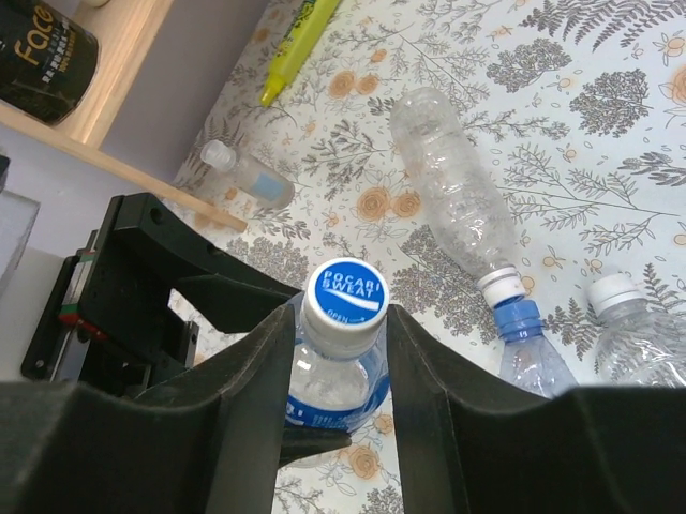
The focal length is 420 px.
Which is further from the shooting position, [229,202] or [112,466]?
[229,202]

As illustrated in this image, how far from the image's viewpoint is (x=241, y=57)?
0.670 m

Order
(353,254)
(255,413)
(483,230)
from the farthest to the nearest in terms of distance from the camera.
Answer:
(353,254) → (483,230) → (255,413)

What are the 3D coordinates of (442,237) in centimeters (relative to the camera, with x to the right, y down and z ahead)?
(8.2, -2.0, 35.2)

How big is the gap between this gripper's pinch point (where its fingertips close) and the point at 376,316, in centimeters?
1.6

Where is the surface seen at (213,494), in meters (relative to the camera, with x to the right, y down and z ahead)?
(-0.020, 0.036, 0.065)

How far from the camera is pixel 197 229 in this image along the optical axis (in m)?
0.607

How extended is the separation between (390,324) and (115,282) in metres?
0.116

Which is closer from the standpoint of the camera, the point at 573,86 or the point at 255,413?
the point at 255,413

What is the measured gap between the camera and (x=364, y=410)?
0.183 metres

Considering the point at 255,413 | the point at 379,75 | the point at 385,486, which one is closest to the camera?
the point at 255,413

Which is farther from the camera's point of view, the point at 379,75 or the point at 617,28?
the point at 379,75

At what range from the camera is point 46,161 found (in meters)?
0.573

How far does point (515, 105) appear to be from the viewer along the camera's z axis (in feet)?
1.301

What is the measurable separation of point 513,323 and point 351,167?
26.3cm

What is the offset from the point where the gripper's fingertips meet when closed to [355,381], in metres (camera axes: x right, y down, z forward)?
(0.006, 0.030, 0.023)

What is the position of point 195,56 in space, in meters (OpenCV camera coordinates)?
(-0.226, -0.314, 0.638)

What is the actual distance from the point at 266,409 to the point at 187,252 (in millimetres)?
118

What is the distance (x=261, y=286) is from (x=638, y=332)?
269 mm

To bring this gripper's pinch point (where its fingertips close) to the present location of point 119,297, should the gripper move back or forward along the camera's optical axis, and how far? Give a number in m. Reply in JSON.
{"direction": "forward", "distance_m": 0.024}

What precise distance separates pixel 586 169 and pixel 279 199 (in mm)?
322

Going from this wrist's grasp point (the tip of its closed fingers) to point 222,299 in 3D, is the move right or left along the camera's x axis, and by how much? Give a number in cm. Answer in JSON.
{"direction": "left", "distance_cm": 6.1}

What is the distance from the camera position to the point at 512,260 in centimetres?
35.8

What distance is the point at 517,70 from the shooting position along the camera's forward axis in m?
0.406

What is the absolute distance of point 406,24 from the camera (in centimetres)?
49.9

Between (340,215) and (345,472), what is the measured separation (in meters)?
0.261

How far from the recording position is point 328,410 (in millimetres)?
175
